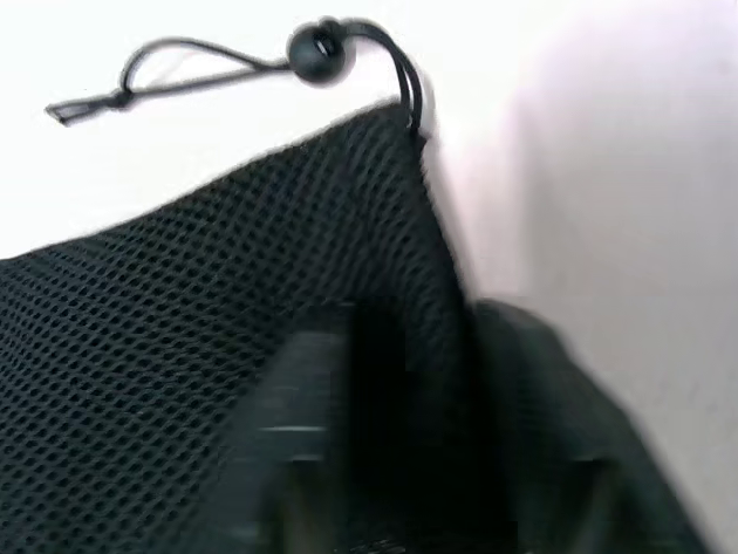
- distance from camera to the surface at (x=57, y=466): 99 millimeters
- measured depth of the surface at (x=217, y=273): 98 millimeters
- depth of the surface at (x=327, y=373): 64 millimeters
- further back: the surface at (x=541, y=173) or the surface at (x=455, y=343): the surface at (x=541, y=173)
